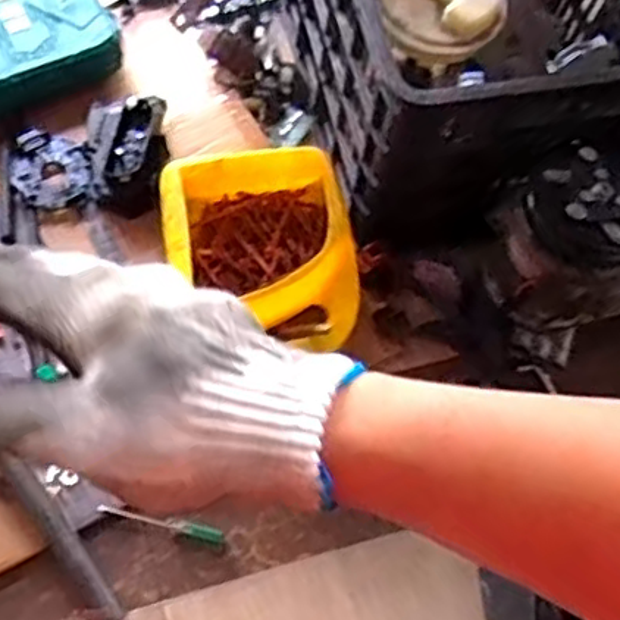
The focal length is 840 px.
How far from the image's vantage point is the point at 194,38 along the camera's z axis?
3.277ft

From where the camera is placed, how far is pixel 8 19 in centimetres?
91.9

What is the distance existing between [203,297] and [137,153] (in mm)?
604

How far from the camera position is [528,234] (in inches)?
30.23

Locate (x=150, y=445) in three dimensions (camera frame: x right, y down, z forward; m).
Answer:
(-0.050, 0.042, 0.260)

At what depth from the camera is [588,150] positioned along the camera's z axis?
74.7 centimetres

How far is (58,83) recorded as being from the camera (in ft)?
2.983

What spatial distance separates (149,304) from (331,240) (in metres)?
0.557

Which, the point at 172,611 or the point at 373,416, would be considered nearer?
the point at 373,416

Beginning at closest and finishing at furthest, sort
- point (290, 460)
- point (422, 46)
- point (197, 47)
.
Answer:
point (290, 460)
point (422, 46)
point (197, 47)

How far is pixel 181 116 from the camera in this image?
98.3 cm

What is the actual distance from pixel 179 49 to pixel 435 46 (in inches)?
15.24

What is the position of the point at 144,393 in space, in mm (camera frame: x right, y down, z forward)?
(-52, 26, 263)

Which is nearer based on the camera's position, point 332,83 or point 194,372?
point 194,372

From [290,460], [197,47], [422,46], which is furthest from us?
[197,47]

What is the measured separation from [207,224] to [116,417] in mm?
635

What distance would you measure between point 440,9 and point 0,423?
22.79 inches

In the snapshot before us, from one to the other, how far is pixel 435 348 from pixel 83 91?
488mm

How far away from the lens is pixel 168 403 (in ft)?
0.858

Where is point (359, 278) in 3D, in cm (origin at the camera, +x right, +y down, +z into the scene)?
(4.8, -3.2, 83.5)

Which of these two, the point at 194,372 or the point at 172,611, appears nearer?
the point at 194,372

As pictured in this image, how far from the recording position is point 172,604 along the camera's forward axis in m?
0.754

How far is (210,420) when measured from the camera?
261 mm
